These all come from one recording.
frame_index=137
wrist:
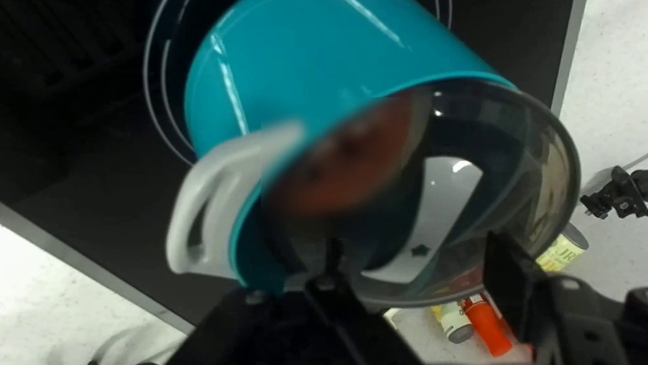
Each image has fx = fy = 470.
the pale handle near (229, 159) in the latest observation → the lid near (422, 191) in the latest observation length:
6.3 cm
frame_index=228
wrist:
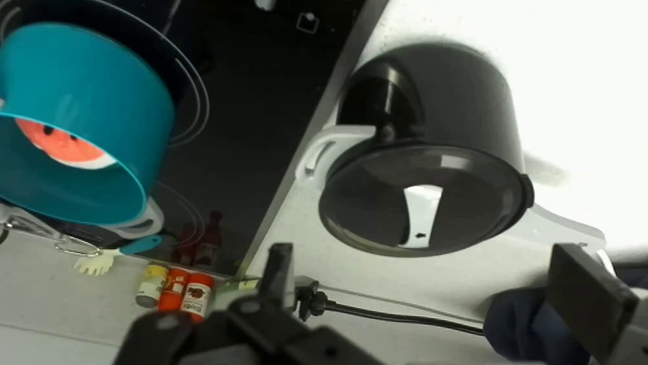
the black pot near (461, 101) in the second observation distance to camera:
23.9 cm
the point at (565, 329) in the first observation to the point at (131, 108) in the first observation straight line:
17.2 cm
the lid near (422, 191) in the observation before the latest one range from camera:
14.6 cm
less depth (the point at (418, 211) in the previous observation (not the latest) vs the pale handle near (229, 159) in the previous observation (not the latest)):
the pale handle near (229, 159) in the previous observation (not the latest)
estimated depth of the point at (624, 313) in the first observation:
11.7 cm
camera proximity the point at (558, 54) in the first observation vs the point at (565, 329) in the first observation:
the point at (565, 329) in the first observation
